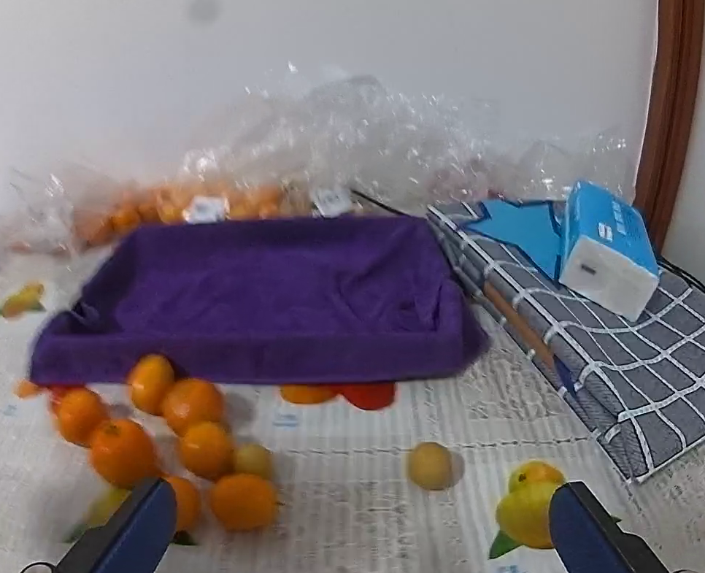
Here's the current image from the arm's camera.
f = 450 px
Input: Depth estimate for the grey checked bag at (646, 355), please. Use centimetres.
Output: 31.4 cm
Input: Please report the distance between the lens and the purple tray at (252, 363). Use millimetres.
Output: 308 mm
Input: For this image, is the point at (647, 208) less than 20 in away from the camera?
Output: Nope
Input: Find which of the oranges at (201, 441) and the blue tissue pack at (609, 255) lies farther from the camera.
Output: The blue tissue pack
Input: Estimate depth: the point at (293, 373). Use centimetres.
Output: 31.0 cm
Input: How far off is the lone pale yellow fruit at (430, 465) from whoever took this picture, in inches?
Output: 9.4 in
